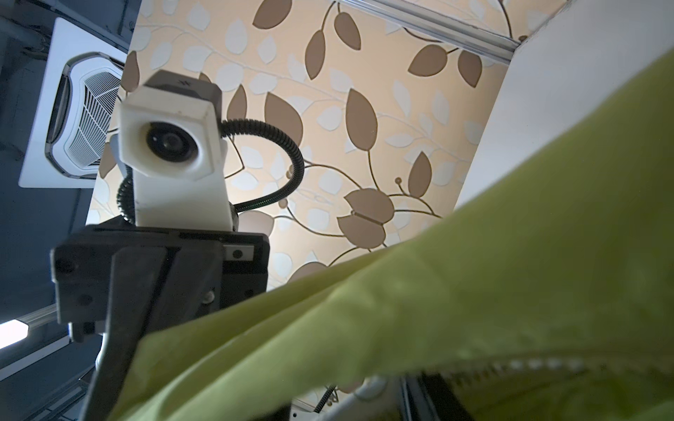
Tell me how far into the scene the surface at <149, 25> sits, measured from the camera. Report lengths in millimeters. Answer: It's 635mm away.
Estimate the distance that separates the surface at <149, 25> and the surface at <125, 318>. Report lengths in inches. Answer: It's about 33.4in.
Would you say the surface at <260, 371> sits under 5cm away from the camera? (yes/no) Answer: No.
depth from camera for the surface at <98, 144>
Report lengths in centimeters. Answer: Looks like 168.0cm.
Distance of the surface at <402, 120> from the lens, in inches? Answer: Depth: 24.0in.
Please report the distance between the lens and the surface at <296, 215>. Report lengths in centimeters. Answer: That's 64.4cm.
